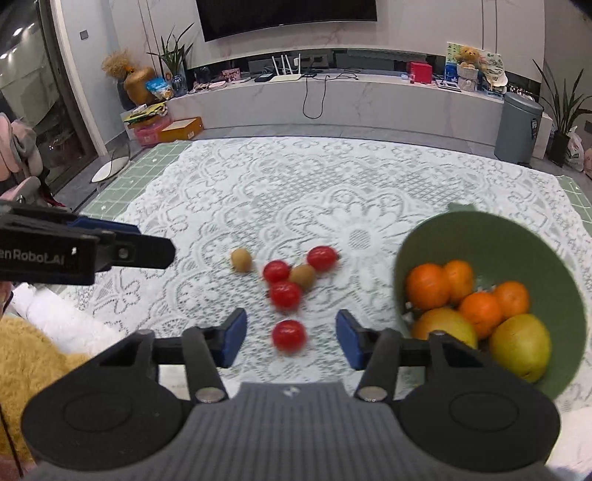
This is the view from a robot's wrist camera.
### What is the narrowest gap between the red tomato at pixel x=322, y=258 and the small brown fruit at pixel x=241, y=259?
7 cm

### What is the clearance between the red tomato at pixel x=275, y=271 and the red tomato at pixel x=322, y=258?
2 cm

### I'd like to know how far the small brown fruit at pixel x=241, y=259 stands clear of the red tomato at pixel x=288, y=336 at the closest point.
9 cm

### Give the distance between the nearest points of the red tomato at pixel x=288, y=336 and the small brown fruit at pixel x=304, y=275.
5 cm

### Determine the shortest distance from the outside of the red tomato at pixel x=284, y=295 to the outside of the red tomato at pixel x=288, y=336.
2 cm

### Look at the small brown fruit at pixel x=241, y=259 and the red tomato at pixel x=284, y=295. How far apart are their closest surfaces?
5 cm

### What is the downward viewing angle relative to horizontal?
43°

